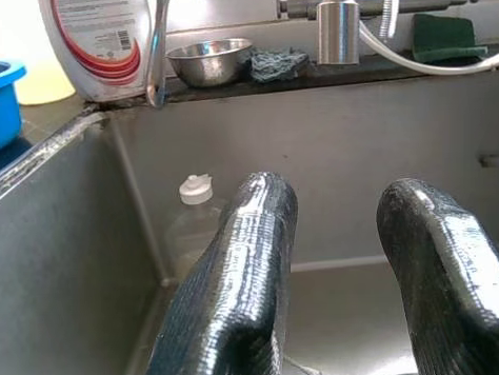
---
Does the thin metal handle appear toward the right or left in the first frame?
Left.
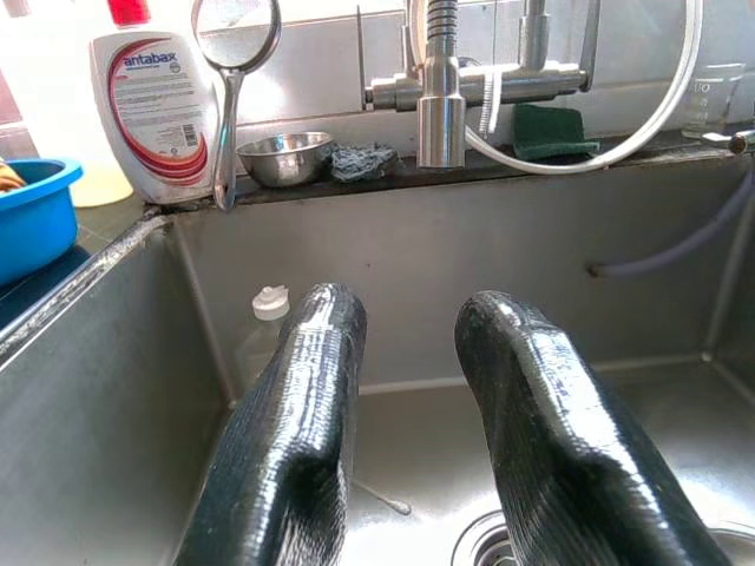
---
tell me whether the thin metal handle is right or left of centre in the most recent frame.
Left.
